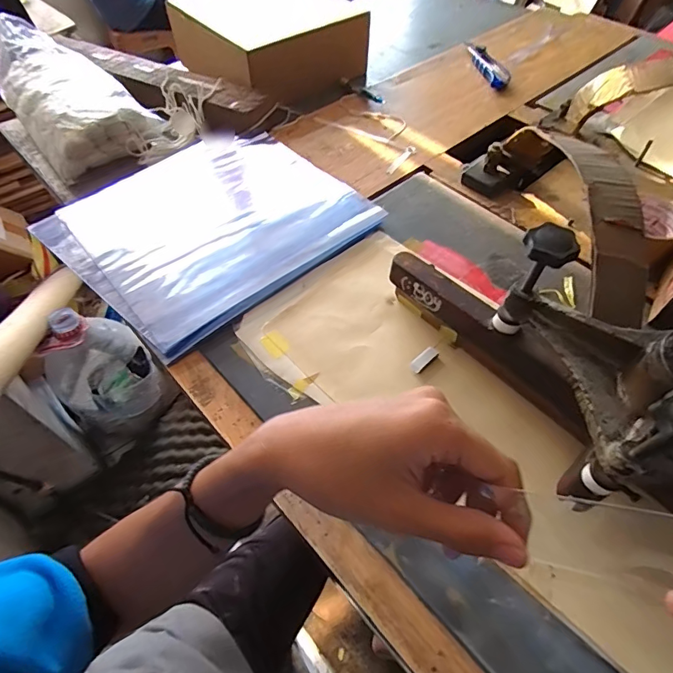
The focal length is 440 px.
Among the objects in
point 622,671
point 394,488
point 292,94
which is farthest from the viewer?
point 292,94

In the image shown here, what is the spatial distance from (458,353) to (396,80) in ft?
1.996

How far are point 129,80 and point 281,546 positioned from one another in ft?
2.543

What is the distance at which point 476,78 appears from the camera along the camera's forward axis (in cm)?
81.9

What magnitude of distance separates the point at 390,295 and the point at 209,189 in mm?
395

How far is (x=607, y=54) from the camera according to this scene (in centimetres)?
86.8

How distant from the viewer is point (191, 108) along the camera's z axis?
692 millimetres

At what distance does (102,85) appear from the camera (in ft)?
2.157

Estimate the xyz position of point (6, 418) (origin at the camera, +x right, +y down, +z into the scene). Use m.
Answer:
(-0.712, 0.178, 0.947)

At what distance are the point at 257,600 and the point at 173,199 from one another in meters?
0.582

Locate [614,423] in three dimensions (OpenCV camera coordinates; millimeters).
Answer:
(184, 58, 290)

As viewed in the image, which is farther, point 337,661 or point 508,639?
point 337,661

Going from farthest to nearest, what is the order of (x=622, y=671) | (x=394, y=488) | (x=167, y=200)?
(x=167, y=200), (x=622, y=671), (x=394, y=488)

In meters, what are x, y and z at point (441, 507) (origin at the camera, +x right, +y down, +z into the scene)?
(0.047, 0.077, 0.198)

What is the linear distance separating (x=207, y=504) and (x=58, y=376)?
1.152 meters

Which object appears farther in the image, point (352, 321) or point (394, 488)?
point (352, 321)

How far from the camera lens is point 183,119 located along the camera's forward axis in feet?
2.266

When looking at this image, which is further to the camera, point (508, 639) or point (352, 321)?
point (352, 321)

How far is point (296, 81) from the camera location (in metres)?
0.751

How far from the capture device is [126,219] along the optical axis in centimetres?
66.0

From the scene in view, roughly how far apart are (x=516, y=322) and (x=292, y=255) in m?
0.255

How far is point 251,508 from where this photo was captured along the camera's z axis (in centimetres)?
27.0

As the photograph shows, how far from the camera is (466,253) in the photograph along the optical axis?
536 mm
